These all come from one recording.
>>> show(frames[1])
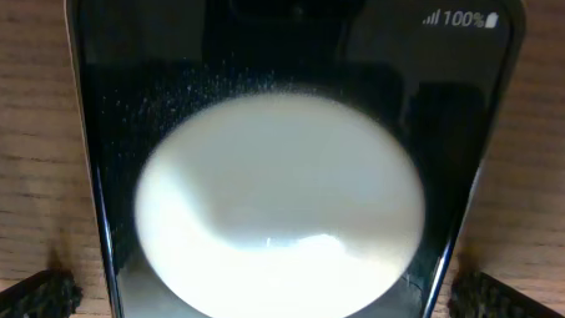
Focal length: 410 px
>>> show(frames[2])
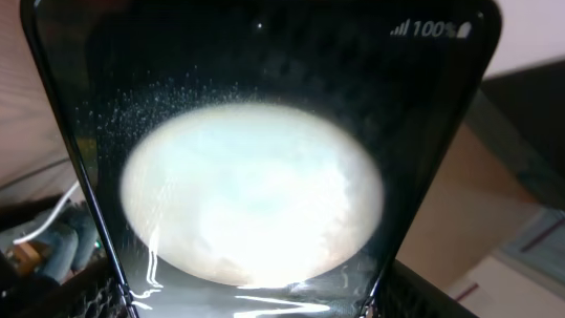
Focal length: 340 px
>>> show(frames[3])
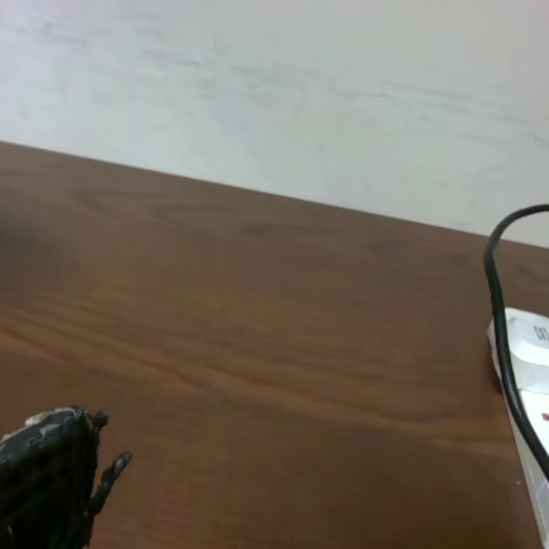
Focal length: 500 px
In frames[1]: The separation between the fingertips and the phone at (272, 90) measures 5.2 cm.
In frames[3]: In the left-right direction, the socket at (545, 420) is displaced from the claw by 13.1 cm to the right.
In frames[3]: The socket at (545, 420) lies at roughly 30.9 cm from the camera.
